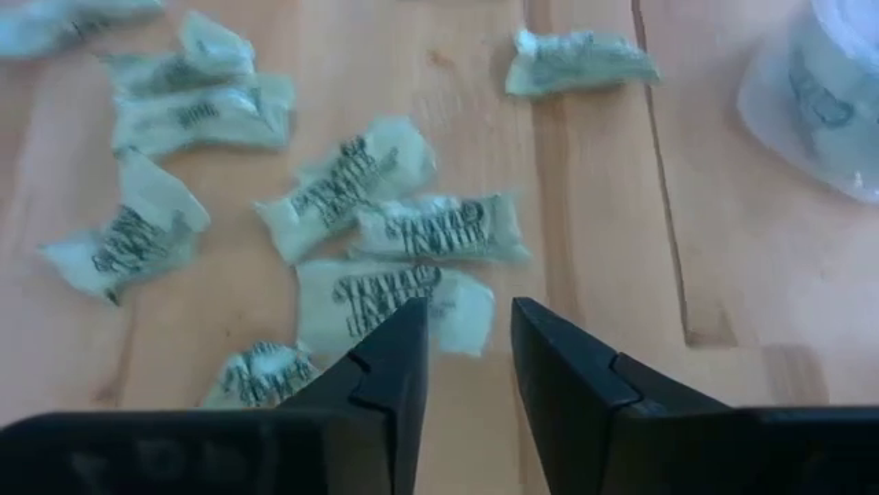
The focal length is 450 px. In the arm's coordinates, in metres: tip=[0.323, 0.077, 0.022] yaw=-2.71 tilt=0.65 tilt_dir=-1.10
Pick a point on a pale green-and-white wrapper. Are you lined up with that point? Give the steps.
Pale green-and-white wrapper: pixel (352, 290)
Where the gripper would land if it went straight down: (475, 329)
Gap right in the picture ~ -0.038 m
Gap up in the picture ~ 0.012 m
Picture right, in the arm's axes = (cos(yaw), sin(yaw)) = (cos(-2.71), sin(-2.71)) = (-0.908, -0.418)
Picture up, in the arm's axes = (-sin(yaw), cos(yaw)) = (0.418, -0.908)
Move = gap right * picture right + gap up * picture up = -0.038 * (-0.908, -0.418) + 0.012 * (0.418, -0.908) = (0.040, 0.005) m
Goal = tip + move = (0.323, 0.077) + (0.040, 0.005) = (0.363, 0.082) m
Length of the move = sqrt(0.040**2 + 0.005**2) = 0.040 m
Lined up (within 0.02 m)? 0.040 >= 0.02, so no
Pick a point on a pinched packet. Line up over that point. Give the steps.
Pinched packet: pixel (584, 59)
Where the gripper would land if it went straight down: (475, 329)
Gap right in the picture ~ 0.040 m
Gap up in the picture ~ 0.093 m
Picture right, in the arm's axes = (cos(yaw), sin(yaw)) = (cos(-2.71), sin(-2.71)) = (-0.908, -0.418)
Picture up, in the arm's axes = (-sin(yaw), cos(yaw)) = (0.418, -0.908)
Move = gap right * picture right + gap up * picture up = 0.040 * (-0.908, -0.418) + 0.093 * (0.418, -0.908) = (0.003, -0.101) m
Goal = tip + move = (0.323, 0.077) + (0.003, -0.101) = (0.326, -0.024) m
Length of the move = sqrt(0.003**2 + (-0.101)**2) = 0.101 m
Already lined up (within 0.02 m)? 0.101 >= 0.02, so no
